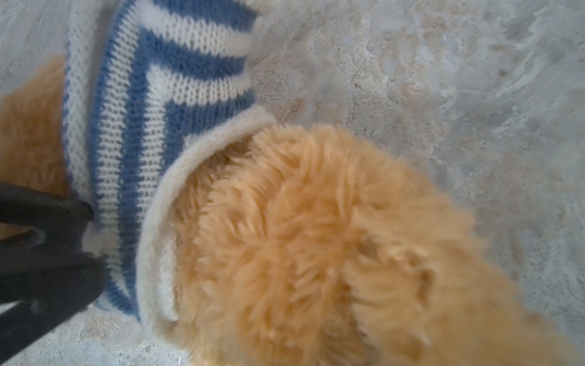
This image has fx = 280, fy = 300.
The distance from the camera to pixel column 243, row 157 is 9.0 centimetres.
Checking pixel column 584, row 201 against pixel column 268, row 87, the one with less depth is pixel column 584, row 201.
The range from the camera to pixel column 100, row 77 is 9.3 centimetres.
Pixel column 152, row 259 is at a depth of 8.5 centimetres.
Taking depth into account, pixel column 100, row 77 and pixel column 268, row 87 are 15.7 centimetres apart.
